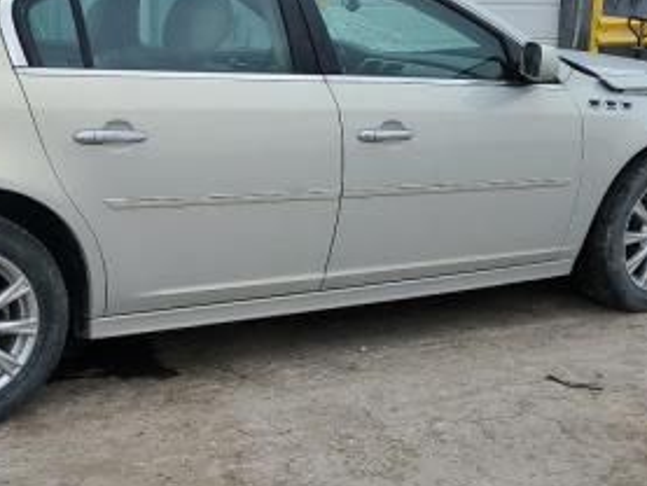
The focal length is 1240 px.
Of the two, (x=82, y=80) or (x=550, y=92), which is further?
(x=550, y=92)

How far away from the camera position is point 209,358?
4.76m

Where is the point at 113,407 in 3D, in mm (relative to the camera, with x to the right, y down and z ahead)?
(-720, 565, 4191)

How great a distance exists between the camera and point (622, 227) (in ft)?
17.9

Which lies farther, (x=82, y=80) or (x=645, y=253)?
(x=645, y=253)

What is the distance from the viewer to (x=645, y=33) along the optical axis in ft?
49.6

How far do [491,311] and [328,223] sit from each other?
136 centimetres

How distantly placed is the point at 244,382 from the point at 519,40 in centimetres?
178

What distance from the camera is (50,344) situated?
13.0 ft

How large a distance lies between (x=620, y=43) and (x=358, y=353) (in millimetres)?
12188

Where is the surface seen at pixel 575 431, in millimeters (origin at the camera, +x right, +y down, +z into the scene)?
(824, 619, 4182)

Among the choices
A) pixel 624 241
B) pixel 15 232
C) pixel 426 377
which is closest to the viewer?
pixel 15 232

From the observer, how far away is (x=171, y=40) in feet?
13.8

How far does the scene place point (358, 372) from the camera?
4655 mm

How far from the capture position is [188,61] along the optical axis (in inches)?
165

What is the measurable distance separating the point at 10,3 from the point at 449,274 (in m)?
2.06

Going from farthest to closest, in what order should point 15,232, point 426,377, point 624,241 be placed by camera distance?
point 624,241, point 426,377, point 15,232

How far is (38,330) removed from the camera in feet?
12.8

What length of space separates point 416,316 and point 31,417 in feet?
6.45

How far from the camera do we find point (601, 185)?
17.5 feet

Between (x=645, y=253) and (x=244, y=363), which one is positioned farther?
(x=645, y=253)

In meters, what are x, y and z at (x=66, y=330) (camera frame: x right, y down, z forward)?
(-0.85, 0.29, 4.02)

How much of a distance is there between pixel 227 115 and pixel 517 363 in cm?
155
